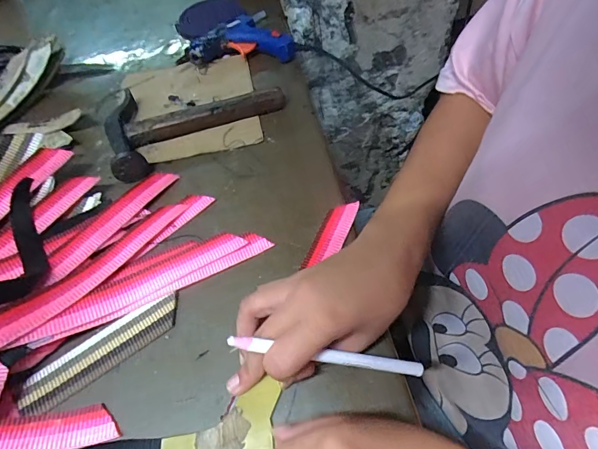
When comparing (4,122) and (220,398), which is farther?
(4,122)

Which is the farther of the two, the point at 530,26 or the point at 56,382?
the point at 56,382

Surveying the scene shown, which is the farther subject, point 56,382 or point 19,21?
point 19,21

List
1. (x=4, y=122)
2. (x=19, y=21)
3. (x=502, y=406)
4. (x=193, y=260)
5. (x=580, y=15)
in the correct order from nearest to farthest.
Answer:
1. (x=580, y=15)
2. (x=502, y=406)
3. (x=193, y=260)
4. (x=4, y=122)
5. (x=19, y=21)

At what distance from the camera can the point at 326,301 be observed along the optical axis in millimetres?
229

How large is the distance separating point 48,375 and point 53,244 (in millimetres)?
106

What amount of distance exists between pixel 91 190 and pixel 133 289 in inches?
4.59

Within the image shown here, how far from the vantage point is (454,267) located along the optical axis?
28.0cm

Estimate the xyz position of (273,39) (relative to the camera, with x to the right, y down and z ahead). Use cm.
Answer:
(-3.0, -22.7, 45.0)

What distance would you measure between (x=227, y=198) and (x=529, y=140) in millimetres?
253

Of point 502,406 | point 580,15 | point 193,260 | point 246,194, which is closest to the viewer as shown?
point 580,15

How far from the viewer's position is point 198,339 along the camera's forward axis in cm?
28.5

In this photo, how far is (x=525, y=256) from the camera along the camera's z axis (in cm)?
21.0

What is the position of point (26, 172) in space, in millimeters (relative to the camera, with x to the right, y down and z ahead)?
(-250, -48, 344)

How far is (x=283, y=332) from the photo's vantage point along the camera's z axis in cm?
22.9

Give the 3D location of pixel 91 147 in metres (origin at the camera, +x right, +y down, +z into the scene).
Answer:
(-0.227, -0.085, 0.410)

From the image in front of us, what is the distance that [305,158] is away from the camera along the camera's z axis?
383 mm

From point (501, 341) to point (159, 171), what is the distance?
33.6 centimetres

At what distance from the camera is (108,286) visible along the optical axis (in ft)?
0.998

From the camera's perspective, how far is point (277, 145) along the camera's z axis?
39.2cm

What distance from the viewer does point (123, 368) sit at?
27.8 centimetres

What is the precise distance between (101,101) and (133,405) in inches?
13.90

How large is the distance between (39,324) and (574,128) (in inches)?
14.11
